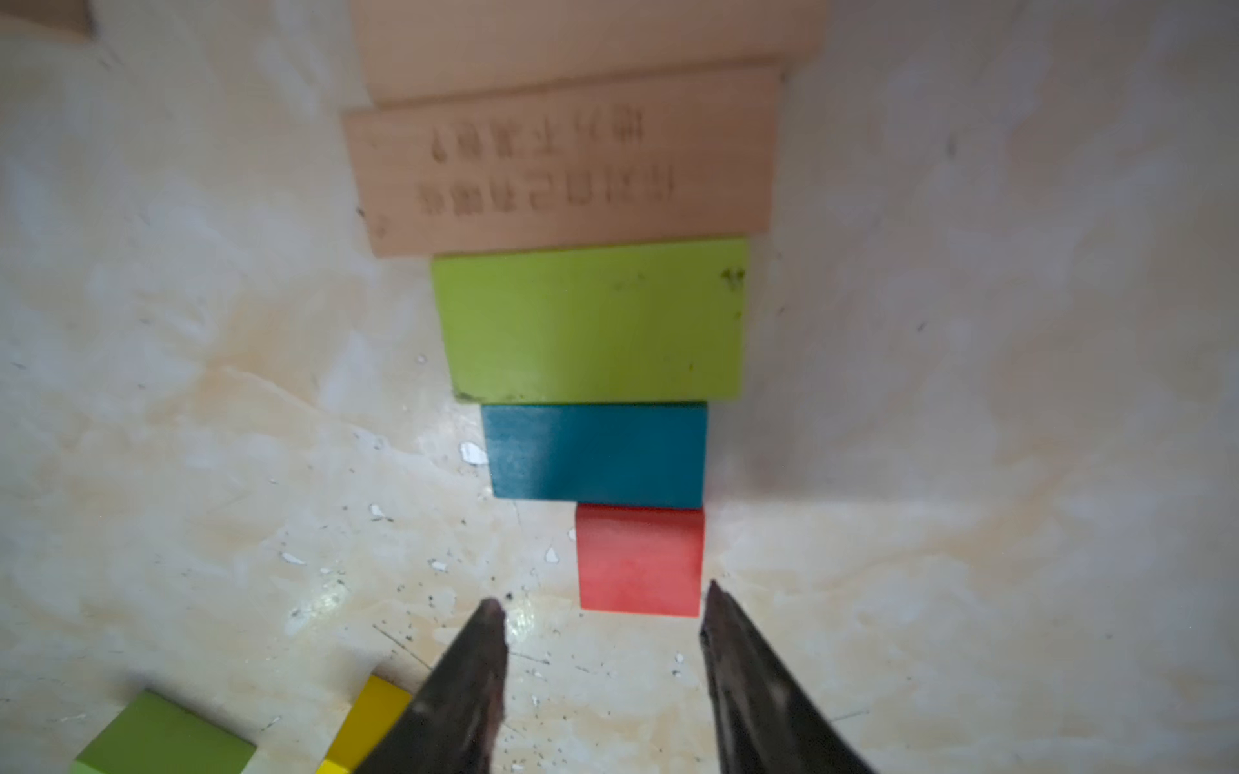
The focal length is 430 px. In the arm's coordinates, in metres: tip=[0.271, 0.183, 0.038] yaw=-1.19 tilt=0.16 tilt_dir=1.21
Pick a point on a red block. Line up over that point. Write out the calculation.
Red block: pixel (641, 560)
Going straight down, the gripper lands at: (615, 573)
Error right in the image ~ 0.006 m
Error up in the image ~ 0.004 m
Image right, in the arm's axes = (cos(yaw), sin(yaw)) = (cos(-1.19), sin(-1.19)) = (0.372, -0.928)
Image up, in the arm's axes = (-sin(yaw), cos(yaw)) = (0.928, 0.372)
Move = error right * image right + error up * image up = 0.006 * (0.372, -0.928) + 0.004 * (0.928, 0.372) = (0.006, -0.004) m
Target = tip + move = (0.271, 0.183) + (0.006, -0.004) = (0.277, 0.179) m
Distance to move = sqrt(0.006**2 + (-0.004)**2) = 0.007 m
Already lined up (within 0.02 m)? 0.007 < 0.02, so yes
